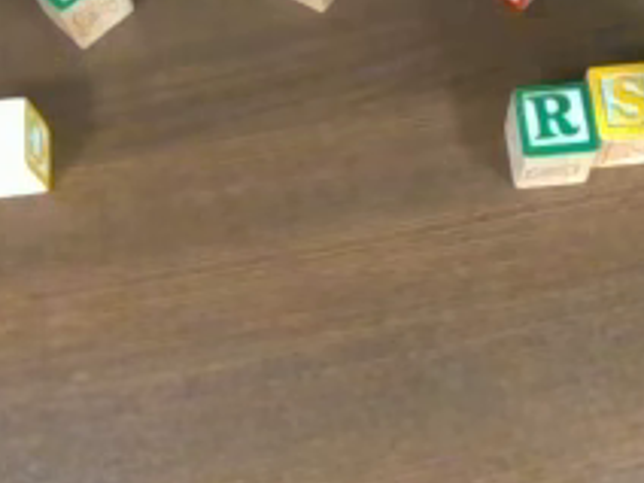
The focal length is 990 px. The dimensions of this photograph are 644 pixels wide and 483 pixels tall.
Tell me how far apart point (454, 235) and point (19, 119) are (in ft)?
0.57

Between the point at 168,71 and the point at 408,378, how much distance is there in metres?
0.17

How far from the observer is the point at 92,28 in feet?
1.41

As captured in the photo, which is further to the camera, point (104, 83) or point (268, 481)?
point (104, 83)

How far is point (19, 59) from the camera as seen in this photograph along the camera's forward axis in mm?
435

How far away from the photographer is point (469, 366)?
376 millimetres

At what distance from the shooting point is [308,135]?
0.41 meters

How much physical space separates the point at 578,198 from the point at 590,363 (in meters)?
0.07

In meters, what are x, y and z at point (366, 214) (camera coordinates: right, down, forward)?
(0.019, -0.011, 0.399)

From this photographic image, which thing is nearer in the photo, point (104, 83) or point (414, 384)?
point (414, 384)

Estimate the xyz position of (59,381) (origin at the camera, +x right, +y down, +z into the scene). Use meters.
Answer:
(-0.100, 0.053, 0.387)

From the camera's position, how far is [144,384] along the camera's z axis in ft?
1.26

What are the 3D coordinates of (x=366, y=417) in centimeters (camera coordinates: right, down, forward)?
(1.7, 6.6, 37.3)

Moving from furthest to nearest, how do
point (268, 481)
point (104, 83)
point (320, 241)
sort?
point (104, 83) → point (320, 241) → point (268, 481)

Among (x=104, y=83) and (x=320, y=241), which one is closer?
(x=320, y=241)

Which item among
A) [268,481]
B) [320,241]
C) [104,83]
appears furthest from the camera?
[104,83]

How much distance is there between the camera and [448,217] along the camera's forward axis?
1.298 ft

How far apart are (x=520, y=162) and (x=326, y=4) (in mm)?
116

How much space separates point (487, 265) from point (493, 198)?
29 millimetres

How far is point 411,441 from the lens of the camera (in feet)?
1.21

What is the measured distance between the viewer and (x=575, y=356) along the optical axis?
373 mm

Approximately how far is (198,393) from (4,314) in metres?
0.09

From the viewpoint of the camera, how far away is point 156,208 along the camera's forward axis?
40.7cm
